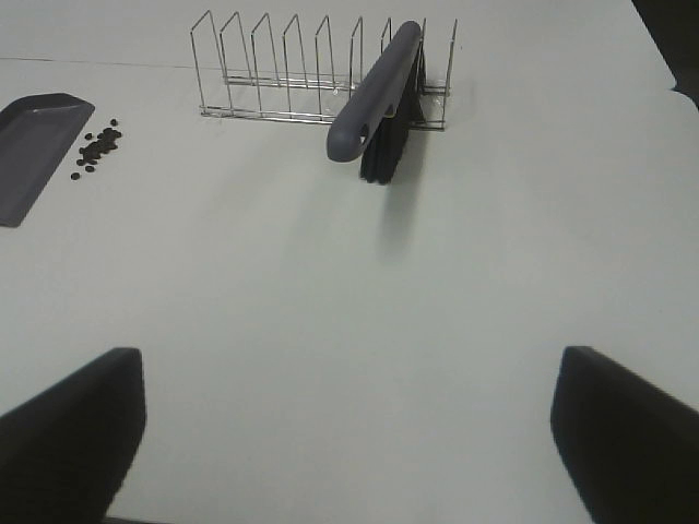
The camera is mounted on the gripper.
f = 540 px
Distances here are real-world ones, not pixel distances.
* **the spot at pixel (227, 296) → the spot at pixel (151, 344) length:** 73 mm
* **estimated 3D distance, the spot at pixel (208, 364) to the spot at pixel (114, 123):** 384 mm
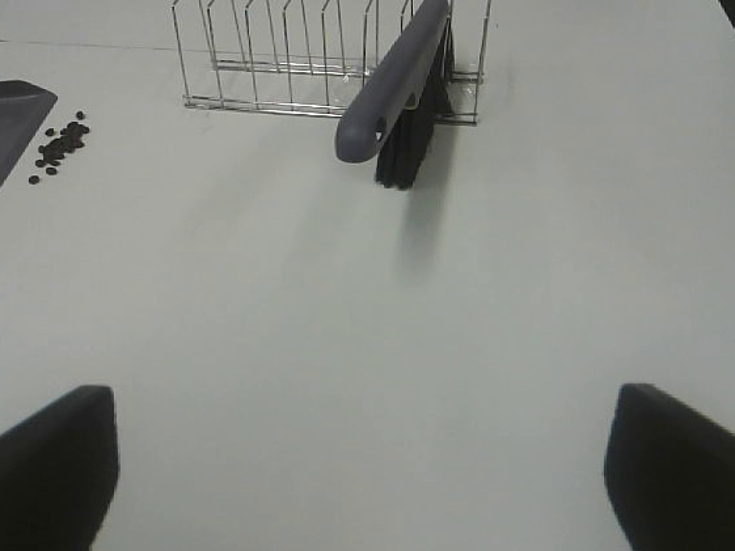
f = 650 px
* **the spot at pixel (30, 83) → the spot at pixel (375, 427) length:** 564 mm
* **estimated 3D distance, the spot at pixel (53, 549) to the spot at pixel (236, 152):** 555 mm
